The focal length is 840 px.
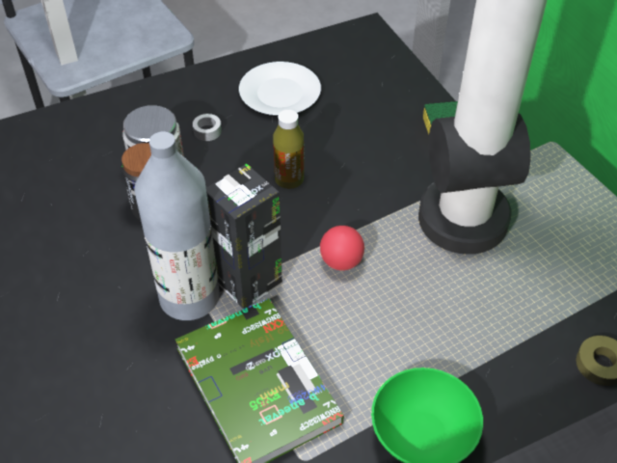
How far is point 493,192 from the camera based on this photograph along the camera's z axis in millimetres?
1233

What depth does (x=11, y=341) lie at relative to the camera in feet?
3.875

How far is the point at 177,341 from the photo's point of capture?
115.3 centimetres

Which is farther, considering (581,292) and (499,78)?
(581,292)

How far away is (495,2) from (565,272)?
0.464m

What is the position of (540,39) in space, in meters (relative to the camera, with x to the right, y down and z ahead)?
(0.466, -0.386, 1.683)

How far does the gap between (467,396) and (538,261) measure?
293 mm

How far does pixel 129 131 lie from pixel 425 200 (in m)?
0.470

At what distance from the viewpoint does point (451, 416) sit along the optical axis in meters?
1.098

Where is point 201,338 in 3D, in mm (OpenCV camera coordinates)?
(-146, 146, 1157)

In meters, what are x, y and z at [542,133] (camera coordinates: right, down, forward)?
(0.498, -0.208, 1.785)

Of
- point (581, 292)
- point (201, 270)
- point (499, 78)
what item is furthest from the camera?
point (581, 292)

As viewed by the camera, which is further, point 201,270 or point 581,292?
point 581,292

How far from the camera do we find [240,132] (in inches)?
57.47

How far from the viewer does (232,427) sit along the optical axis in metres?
1.070

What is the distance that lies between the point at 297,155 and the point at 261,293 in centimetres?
23.7

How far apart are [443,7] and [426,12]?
0.300ft

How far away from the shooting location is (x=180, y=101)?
1.511m

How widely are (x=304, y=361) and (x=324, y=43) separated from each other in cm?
72.7

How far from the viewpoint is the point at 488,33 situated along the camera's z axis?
1018 mm

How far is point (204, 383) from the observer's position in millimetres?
1111

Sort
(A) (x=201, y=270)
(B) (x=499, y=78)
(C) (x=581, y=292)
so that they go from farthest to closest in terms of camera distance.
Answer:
(C) (x=581, y=292), (A) (x=201, y=270), (B) (x=499, y=78)
